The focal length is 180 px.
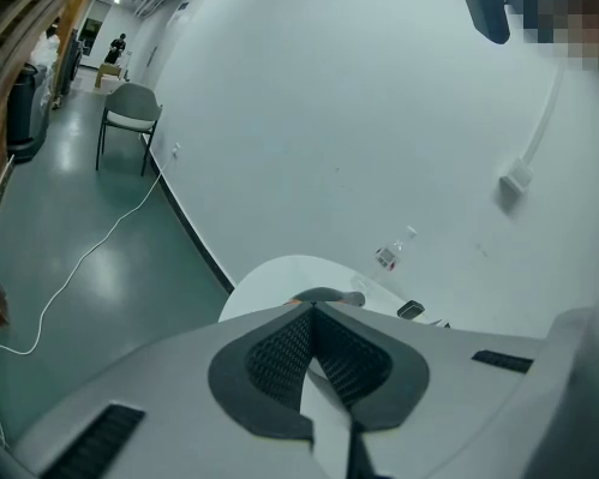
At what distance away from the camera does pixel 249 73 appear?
74.7 centimetres

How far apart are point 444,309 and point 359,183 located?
1.900ft

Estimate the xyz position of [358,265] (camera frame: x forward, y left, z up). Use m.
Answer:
(0.680, -0.225, -0.106)

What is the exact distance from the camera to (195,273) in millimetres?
1152

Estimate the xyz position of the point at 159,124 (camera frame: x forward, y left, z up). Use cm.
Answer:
(139.6, 147.8, 110.7)

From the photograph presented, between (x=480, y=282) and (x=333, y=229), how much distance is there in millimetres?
592

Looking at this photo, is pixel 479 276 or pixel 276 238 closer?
pixel 479 276

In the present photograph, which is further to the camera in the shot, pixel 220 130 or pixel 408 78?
pixel 220 130

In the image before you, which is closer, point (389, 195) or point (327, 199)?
point (389, 195)

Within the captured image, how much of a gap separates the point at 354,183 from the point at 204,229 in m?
1.011

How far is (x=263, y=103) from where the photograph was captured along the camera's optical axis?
29.16 inches

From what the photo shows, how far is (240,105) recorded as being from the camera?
81.3cm

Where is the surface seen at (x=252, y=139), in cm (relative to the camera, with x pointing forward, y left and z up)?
(81.2, 24.4, 48.9)

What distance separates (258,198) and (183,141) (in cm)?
94.1

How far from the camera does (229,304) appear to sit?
30.0 cm

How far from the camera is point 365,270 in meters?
0.672

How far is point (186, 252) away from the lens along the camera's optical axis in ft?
3.990

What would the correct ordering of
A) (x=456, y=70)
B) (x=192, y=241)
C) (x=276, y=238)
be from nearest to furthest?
(x=456, y=70)
(x=276, y=238)
(x=192, y=241)

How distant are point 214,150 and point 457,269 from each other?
1342mm

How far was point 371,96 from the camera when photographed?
1.656 ft

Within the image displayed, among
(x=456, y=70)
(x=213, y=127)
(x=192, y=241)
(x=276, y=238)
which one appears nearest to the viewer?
(x=456, y=70)

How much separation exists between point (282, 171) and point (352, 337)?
0.771 meters

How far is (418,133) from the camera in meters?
0.465
